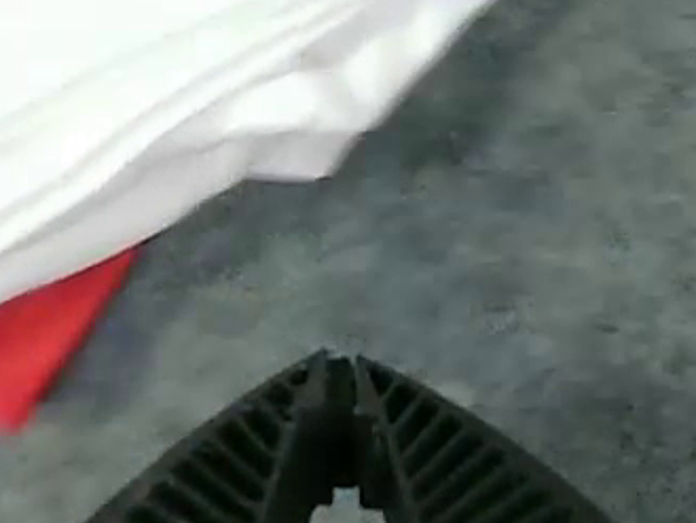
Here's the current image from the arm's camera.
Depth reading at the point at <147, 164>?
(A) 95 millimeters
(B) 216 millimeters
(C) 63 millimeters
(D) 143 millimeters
D
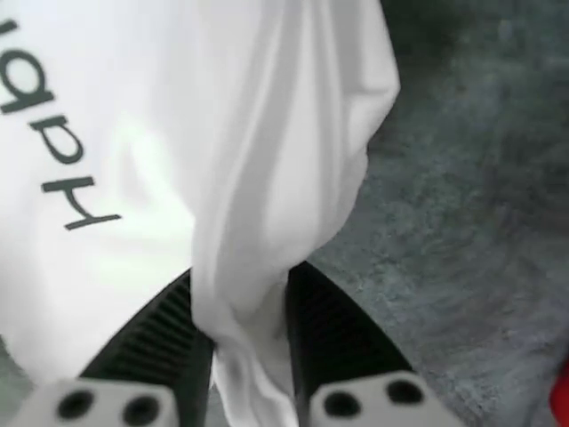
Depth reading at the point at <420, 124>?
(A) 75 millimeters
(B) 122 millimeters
B
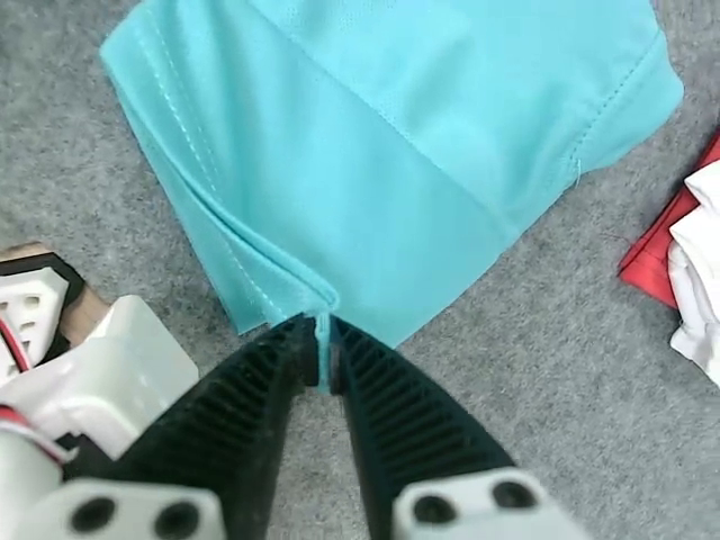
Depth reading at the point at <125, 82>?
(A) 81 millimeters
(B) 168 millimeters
B
